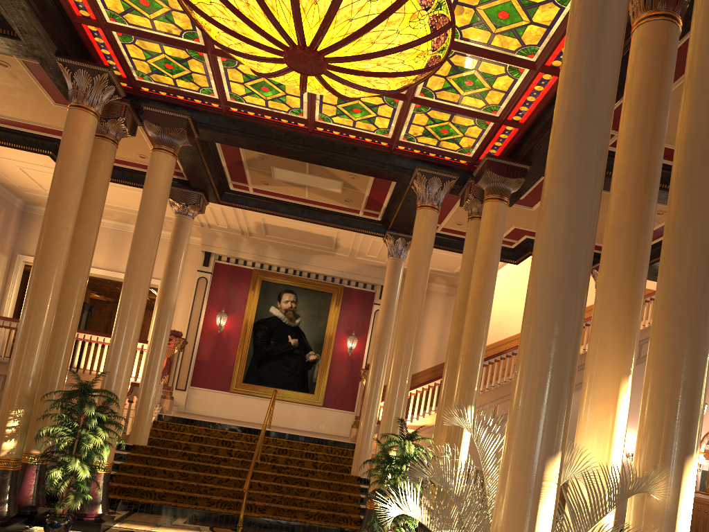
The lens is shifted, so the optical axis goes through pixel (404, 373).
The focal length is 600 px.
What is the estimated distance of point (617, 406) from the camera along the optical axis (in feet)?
14.1

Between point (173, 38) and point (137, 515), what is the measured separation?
22.3ft

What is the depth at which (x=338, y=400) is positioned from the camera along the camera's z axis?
16.8m

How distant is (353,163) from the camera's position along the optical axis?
30.5 ft

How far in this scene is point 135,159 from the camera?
447 inches

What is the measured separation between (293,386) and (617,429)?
13148 mm

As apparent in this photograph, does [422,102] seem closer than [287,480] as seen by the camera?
Yes

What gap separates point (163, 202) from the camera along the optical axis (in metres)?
8.58

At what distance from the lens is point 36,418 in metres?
8.06

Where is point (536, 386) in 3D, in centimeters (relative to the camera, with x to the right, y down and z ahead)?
(75, 8, 335)

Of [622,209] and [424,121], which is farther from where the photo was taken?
[424,121]

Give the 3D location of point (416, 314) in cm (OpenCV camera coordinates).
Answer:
(21, -87, 901)

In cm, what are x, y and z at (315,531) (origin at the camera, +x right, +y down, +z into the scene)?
(-143, 269, 1022)

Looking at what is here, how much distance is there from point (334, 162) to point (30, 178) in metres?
8.68

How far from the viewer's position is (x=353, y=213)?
12401 millimetres

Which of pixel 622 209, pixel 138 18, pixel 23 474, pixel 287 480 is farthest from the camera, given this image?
pixel 287 480

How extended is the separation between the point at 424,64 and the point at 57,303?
5.72 m

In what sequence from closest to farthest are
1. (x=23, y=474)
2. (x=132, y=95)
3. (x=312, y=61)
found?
(x=312, y=61) < (x=23, y=474) < (x=132, y=95)

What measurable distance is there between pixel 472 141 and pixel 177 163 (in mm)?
5859

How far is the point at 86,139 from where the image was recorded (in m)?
7.67

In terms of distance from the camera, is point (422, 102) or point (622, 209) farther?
point (422, 102)

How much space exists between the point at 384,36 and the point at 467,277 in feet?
12.9

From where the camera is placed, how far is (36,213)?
1604 centimetres
